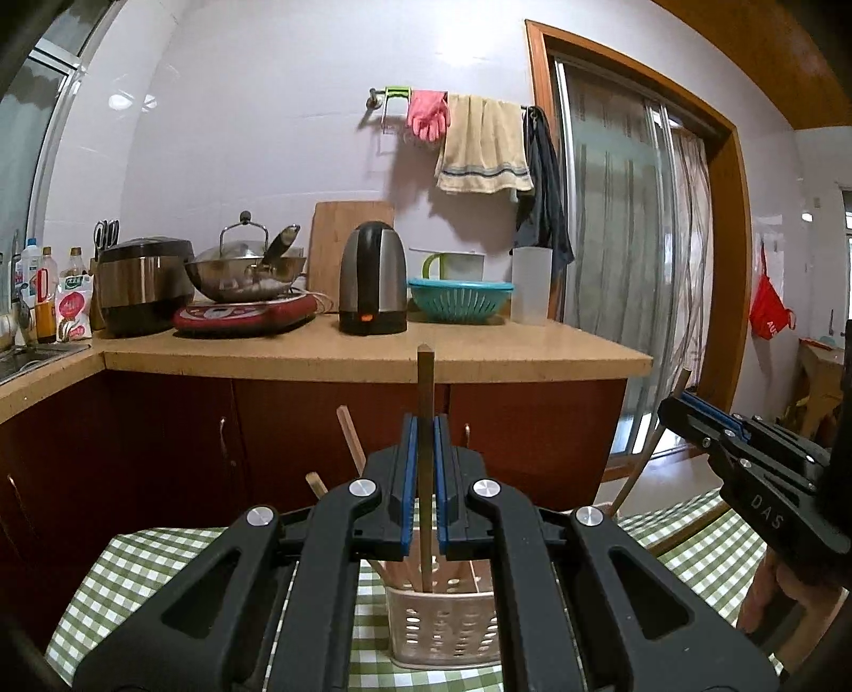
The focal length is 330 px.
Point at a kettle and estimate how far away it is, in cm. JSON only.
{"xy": [372, 277], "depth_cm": 61.7}
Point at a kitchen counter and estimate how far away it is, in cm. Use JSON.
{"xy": [479, 351], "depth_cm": 55.7}
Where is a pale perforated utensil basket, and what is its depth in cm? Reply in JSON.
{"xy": [441, 623], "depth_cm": 15.8}
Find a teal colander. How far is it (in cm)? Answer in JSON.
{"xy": [460, 297], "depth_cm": 78.2}
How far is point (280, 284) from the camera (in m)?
0.712
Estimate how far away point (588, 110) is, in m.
1.184
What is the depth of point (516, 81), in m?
0.911
